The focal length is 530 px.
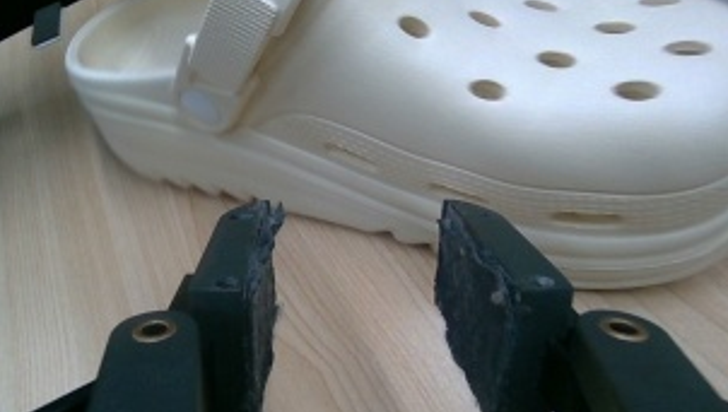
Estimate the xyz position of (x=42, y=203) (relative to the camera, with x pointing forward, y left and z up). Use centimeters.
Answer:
(25.1, 16.4, 0.1)

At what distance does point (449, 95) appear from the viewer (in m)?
0.14

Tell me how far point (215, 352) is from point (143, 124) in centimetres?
16.5

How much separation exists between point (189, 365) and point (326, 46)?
0.12 m

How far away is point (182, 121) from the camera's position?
19.9 centimetres

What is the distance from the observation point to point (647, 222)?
0.16 meters

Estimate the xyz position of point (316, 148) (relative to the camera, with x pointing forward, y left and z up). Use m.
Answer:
(0.183, 0.017, 0.020)

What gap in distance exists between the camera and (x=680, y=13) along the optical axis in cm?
17.2

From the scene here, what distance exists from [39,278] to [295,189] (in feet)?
0.42

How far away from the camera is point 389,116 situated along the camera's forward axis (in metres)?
0.16

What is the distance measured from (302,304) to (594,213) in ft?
0.33

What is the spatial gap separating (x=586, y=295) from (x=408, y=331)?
0.06 m

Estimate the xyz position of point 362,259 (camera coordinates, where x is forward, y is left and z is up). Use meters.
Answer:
(0.198, 0.001, -0.020)

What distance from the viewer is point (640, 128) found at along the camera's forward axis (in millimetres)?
137

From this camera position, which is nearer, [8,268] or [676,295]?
[676,295]

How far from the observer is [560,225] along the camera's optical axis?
0.16 meters

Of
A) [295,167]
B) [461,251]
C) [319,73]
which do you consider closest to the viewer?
[461,251]

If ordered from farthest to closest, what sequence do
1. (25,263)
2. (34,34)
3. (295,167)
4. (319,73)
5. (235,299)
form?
(34,34) > (25,263) > (295,167) > (319,73) > (235,299)

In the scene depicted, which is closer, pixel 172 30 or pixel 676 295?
pixel 676 295

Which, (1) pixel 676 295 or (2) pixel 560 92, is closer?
(2) pixel 560 92

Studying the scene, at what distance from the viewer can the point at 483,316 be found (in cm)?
8.4

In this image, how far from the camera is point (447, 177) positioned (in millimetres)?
167

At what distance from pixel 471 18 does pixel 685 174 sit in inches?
2.97
